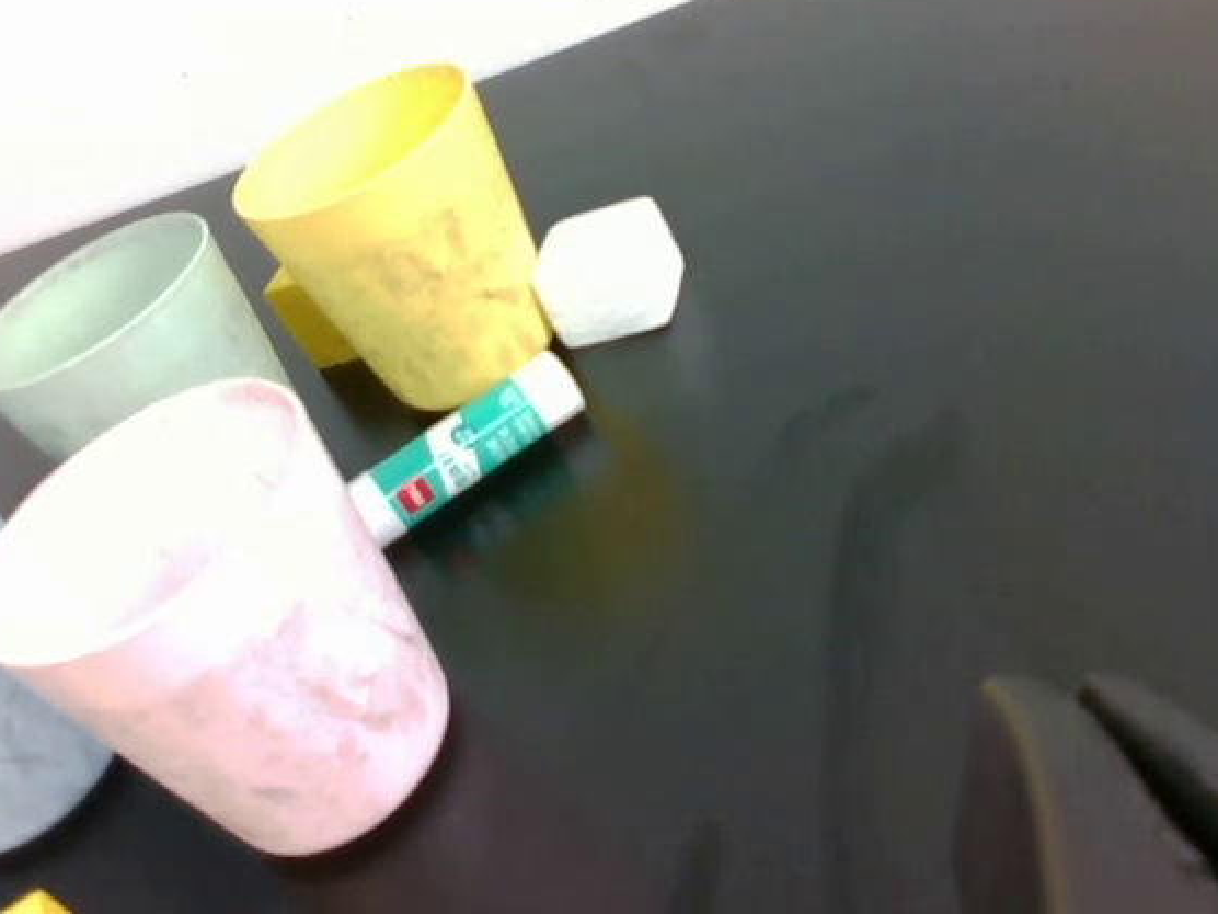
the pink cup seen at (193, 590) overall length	105 mm
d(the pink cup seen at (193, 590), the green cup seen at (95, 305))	195 mm
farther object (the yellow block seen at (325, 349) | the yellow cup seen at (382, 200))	the yellow block
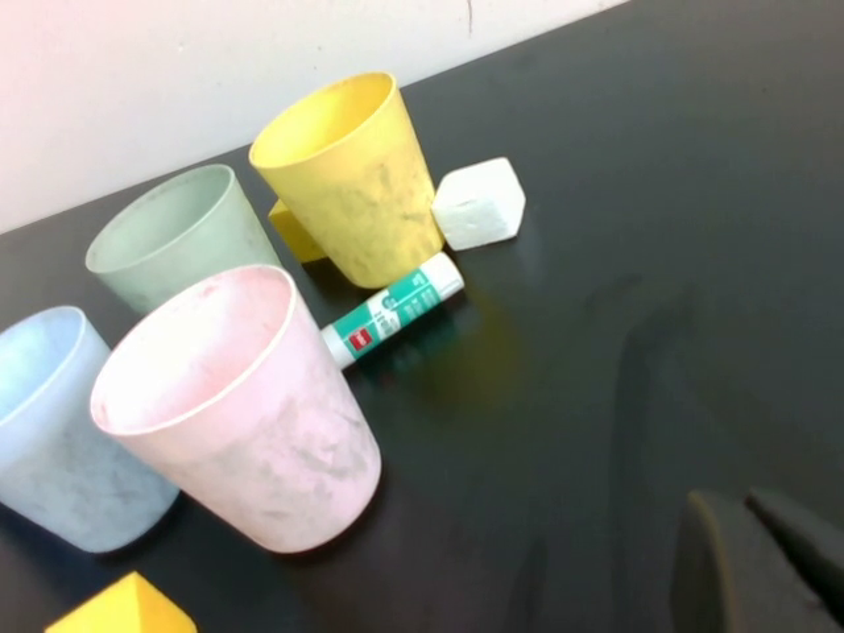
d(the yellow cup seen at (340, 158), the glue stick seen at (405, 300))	67 mm
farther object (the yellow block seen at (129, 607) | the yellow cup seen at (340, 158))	the yellow cup
